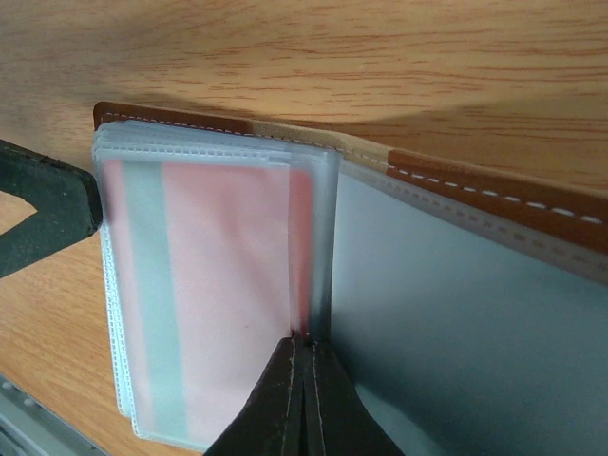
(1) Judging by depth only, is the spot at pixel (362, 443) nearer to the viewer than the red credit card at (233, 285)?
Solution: yes
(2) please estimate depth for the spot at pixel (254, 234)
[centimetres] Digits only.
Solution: 8.7
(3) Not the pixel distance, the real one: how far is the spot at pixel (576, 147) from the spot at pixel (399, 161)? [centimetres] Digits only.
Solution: 3.0
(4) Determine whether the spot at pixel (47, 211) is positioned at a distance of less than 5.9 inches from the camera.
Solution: yes
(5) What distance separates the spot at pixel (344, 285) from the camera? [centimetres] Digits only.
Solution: 8.3
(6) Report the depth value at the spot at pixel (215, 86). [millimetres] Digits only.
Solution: 98
